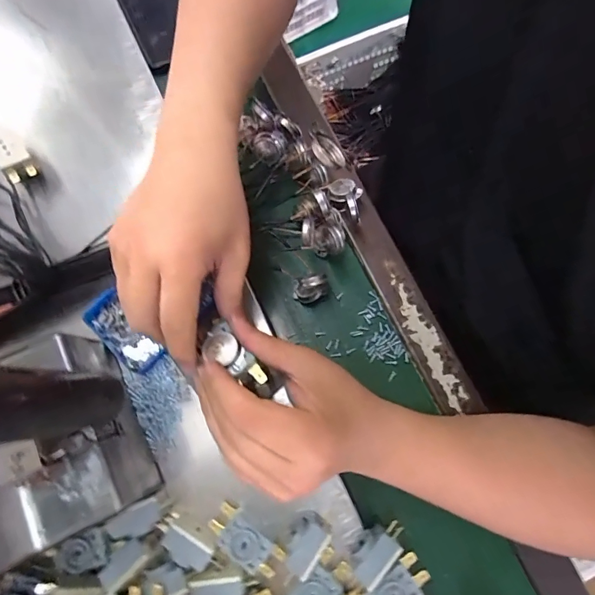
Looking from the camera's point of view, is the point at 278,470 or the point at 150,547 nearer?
the point at 278,470

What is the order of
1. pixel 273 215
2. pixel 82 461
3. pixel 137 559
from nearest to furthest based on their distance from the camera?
pixel 82 461 → pixel 137 559 → pixel 273 215

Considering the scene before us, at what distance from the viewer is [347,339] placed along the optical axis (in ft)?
1.209

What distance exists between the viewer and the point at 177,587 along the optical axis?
0.288m

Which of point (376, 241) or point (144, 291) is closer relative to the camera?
point (144, 291)

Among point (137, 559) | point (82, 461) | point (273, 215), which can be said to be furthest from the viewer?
point (273, 215)

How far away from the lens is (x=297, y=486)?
0.227m

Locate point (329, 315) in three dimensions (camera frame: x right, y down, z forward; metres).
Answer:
(0.030, 0.017, 0.374)

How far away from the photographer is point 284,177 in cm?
36.7

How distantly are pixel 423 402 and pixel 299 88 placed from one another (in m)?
0.325

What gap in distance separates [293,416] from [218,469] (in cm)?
17.1

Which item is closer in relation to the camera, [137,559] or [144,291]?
[144,291]

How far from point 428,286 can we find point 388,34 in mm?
902

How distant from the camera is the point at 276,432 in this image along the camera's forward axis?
220 mm

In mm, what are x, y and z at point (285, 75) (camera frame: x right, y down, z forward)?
(-11, -216, 397)

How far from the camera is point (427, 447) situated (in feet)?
0.928

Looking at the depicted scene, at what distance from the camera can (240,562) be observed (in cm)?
29.5

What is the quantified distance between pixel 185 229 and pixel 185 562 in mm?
239

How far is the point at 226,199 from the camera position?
10.17 inches

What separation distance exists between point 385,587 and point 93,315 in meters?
0.309

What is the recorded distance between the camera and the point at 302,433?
22.2cm

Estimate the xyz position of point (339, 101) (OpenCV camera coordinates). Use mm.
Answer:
(95, -442, 917)

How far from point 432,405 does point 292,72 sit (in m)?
0.340
